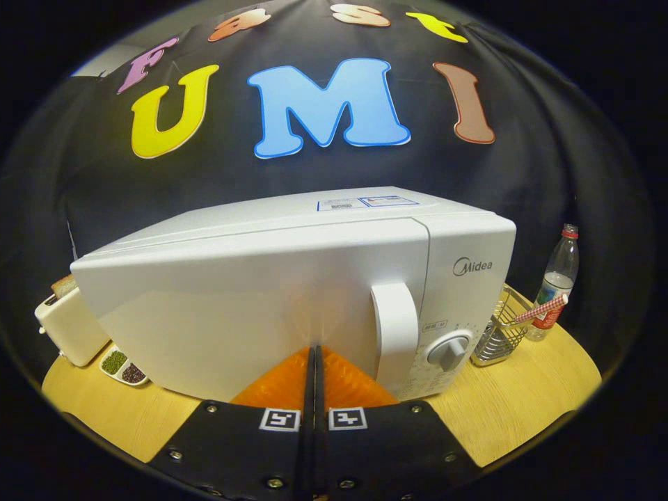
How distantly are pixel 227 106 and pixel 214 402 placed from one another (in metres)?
0.616

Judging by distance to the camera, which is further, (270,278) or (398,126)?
(398,126)

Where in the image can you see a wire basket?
(500, 327)

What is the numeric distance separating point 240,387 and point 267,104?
23.37 inches

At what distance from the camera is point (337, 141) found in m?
0.446

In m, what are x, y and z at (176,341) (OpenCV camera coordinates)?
(-0.124, 0.082, 0.135)

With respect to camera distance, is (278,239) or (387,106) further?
(387,106)

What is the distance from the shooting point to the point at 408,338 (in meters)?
0.103

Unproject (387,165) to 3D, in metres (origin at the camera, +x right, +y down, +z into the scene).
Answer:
(0.119, -0.213, 0.461)

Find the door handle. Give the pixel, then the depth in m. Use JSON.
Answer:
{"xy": [394, 333], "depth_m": 0.103}

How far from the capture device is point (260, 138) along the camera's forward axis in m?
0.439

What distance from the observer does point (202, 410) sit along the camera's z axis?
54 millimetres

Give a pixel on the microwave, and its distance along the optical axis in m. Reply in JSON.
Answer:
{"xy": [299, 292], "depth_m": 0.119}

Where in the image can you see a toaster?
[69, 323]

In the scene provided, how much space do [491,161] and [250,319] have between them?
61.9 cm

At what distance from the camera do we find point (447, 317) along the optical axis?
0.427 feet

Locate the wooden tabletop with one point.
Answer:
(515, 403)

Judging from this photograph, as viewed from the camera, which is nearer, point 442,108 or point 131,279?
point 131,279

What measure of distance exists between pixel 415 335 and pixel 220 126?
0.587 meters

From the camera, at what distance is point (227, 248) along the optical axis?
0.360 feet

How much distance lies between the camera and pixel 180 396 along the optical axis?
7.60 inches

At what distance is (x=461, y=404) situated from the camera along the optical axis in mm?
176
